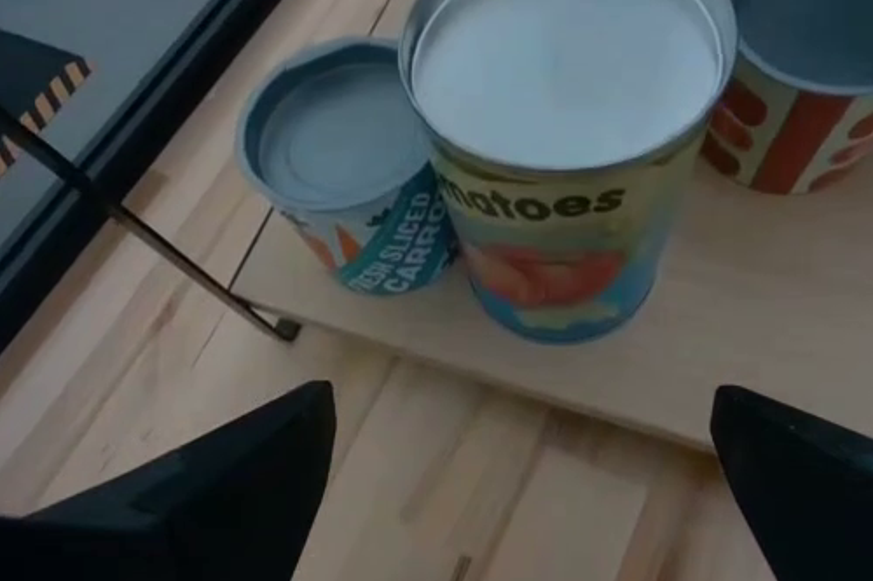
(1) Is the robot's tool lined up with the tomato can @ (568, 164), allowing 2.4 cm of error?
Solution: no
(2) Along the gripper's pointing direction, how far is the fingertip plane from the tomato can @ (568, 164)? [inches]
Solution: 0.4 in
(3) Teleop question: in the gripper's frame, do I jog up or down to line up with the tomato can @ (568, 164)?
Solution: up
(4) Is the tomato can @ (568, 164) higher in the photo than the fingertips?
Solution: yes
